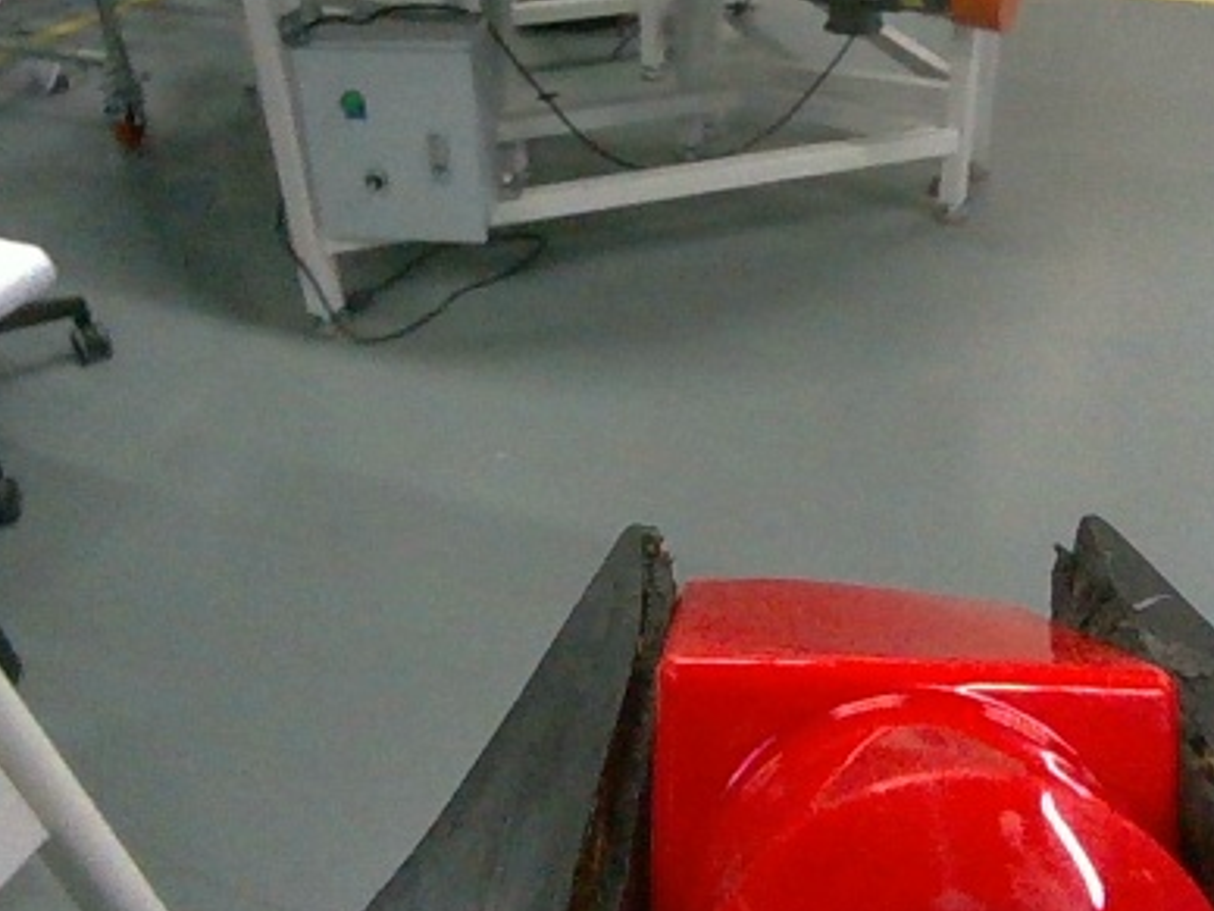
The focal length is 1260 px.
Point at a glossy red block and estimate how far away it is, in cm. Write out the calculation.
Location: (912, 790)
Opposite edges: (655, 804), (1174, 804)
Size in pixels = 1174 - 655 = 519 px
True size ≈ 2.9 cm
Distance = focal length · true size / size in pixels = 1260 · 2.9 / 519 = 7.0 cm
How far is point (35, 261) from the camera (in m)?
0.69
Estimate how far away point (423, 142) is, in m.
1.84
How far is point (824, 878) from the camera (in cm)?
6.1
